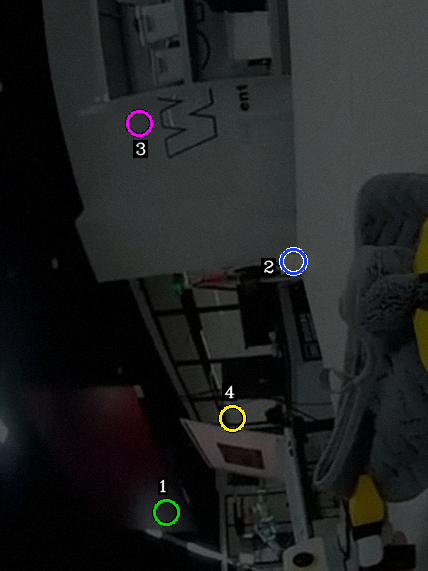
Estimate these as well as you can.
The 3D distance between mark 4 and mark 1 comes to 16.1 ft.
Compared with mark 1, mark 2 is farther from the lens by 0.9 ft.
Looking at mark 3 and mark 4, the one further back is mark 4.
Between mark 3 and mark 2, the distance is 7.1 ft.
